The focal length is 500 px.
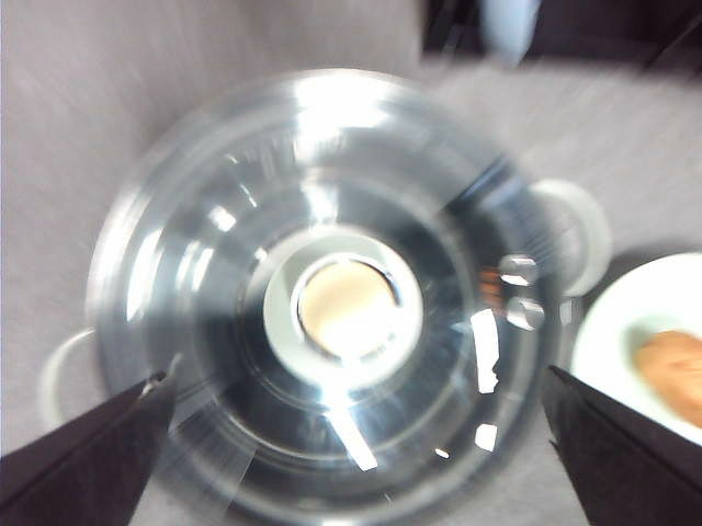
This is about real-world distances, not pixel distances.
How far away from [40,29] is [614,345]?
533mm

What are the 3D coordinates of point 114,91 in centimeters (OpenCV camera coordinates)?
(-20.0, -13.6, 39.9)

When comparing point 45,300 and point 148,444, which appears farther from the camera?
point 45,300

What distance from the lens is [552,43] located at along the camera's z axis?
0.418 metres

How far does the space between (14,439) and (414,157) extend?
0.353m

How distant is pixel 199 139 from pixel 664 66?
40.0cm

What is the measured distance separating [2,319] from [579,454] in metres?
0.417

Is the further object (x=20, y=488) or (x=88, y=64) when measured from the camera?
(x=88, y=64)

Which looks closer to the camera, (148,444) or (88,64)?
(148,444)

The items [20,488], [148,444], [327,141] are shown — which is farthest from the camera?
[327,141]

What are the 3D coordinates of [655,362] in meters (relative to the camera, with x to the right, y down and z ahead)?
(0.220, 0.076, 0.381)

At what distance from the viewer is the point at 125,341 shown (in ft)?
0.828

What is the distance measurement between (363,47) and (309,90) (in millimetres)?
185

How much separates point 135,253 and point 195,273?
0.056 m

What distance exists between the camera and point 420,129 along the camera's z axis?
27.3 centimetres

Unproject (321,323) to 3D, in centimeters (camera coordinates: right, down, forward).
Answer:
(-1.7, 2.5, 20.0)

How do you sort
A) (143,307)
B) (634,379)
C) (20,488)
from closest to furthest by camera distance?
(20,488) → (143,307) → (634,379)

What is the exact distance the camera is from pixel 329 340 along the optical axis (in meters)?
0.199

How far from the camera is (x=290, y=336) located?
0.219 meters

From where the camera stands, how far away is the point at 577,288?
0.946 ft

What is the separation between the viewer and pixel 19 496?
0.210ft

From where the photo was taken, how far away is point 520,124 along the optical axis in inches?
16.92

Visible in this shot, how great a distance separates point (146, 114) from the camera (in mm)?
400
